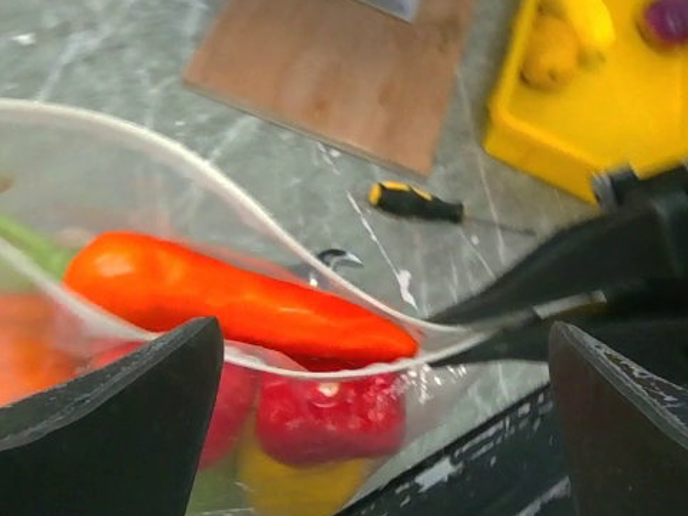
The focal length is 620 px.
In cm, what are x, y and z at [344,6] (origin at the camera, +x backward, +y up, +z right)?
(-60.6, 24.5, 0.2)

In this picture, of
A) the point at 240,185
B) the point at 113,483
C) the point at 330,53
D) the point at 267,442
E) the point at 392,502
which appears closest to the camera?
the point at 113,483

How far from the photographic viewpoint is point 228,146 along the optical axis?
518 mm

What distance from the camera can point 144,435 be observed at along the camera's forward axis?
4.36 inches

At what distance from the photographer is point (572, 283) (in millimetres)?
193

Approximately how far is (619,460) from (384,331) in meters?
0.154

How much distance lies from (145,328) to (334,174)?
1.020 ft

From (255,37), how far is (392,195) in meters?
0.193

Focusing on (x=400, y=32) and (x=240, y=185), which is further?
(x=400, y=32)

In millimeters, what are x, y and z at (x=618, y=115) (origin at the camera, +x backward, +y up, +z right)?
(-655, 158, 303)

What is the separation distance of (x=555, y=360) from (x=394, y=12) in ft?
1.805

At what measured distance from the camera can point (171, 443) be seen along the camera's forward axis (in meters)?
0.122

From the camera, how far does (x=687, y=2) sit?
27.22 inches

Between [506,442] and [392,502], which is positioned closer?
[392,502]

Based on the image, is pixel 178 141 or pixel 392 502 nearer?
pixel 392 502

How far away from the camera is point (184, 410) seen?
130mm

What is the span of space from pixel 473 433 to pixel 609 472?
0.374m

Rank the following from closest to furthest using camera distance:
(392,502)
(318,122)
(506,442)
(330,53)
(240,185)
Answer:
(392,502), (506,442), (240,185), (318,122), (330,53)

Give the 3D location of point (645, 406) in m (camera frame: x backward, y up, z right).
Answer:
(-0.088, -0.022, 0.045)

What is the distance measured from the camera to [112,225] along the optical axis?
24.7 cm

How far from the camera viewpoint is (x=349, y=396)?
0.263m

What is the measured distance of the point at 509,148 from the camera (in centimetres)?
56.1

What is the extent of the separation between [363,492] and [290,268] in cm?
23.0
